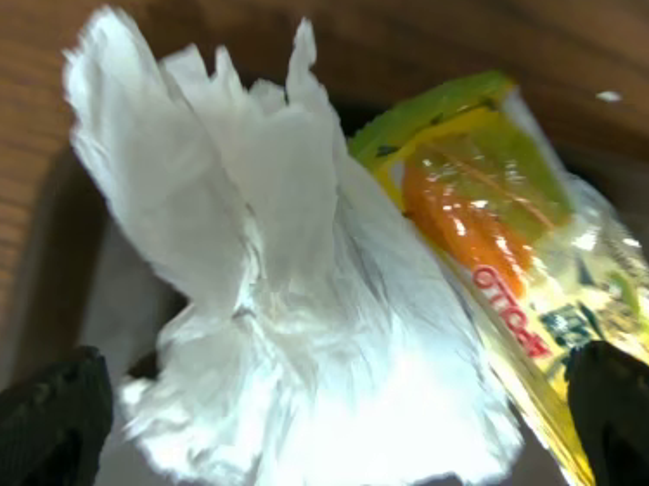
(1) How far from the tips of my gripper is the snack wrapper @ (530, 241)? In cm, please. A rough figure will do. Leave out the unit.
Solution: 8
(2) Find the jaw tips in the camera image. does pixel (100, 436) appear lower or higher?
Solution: lower
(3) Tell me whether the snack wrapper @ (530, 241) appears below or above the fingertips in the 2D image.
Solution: above
